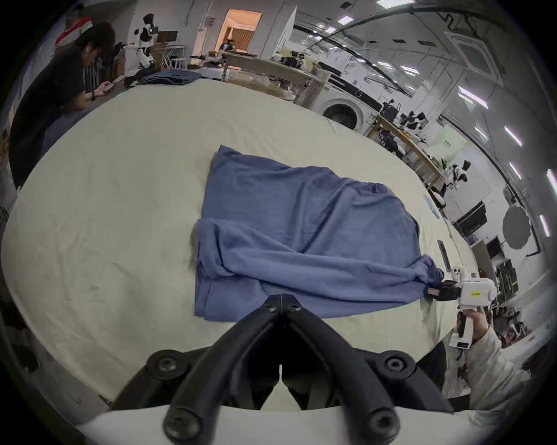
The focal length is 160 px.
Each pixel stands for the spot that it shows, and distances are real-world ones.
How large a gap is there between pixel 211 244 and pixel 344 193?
0.316 meters

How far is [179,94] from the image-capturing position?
0.403m

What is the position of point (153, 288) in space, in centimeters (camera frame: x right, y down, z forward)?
(-14.8, 7.6, 14.8)

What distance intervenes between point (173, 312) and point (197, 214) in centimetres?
13.6

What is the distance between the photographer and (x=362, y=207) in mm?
395

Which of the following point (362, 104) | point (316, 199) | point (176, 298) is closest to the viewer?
point (176, 298)

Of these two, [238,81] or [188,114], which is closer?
[188,114]

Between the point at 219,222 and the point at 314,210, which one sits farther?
the point at 314,210

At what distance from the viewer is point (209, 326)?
0.504ft

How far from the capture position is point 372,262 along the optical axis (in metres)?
0.280

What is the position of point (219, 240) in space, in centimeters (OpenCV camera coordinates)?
(-7.8, 2.3, 20.7)

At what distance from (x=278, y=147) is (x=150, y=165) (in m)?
0.298

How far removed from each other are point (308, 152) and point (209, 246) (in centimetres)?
38.3

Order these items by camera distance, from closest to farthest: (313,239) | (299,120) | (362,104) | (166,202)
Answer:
(166,202) → (313,239) → (299,120) → (362,104)

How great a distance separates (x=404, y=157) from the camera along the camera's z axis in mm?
3634

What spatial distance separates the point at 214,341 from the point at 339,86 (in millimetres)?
1639

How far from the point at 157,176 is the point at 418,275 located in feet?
2.041

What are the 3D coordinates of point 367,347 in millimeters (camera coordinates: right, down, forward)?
(150, 210, 199)

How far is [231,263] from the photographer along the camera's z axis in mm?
199

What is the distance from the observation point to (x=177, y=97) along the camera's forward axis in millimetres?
389

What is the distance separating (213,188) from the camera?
9.95 inches

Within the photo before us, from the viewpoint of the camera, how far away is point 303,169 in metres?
0.355

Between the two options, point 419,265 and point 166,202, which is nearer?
point 166,202
